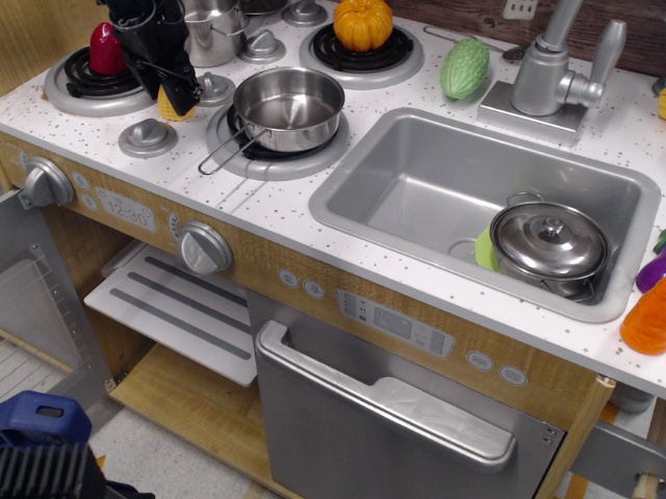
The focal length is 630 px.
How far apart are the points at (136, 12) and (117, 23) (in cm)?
2.0
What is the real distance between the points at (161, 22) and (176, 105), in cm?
7.9
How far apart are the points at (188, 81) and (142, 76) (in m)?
0.07
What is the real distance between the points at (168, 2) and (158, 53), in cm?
4.5
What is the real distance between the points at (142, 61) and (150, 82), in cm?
5.3
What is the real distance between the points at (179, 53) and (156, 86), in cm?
7.5
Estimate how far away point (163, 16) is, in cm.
53.3
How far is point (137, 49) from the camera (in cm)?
55.1
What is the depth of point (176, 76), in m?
0.55
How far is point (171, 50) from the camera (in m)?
0.56
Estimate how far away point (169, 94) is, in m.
0.58
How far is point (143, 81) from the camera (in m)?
0.60
